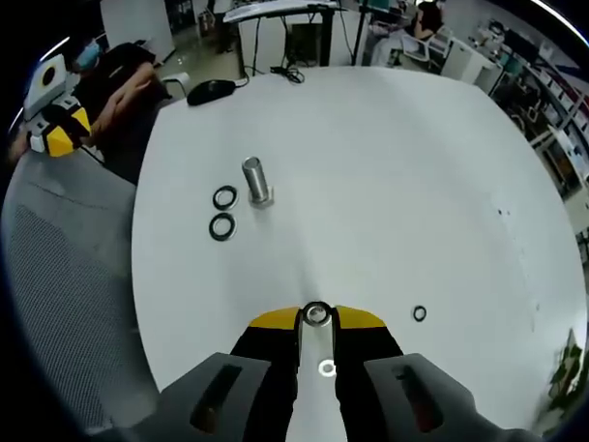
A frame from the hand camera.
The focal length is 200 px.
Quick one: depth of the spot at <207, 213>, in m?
about 0.245 m

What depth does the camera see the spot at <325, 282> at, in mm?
about 206 mm

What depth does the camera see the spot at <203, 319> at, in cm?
about 19.2 cm

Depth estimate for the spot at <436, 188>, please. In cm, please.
about 25.0 cm

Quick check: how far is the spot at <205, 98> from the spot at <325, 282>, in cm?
about 41.9 cm

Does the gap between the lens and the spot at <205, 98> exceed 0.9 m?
no

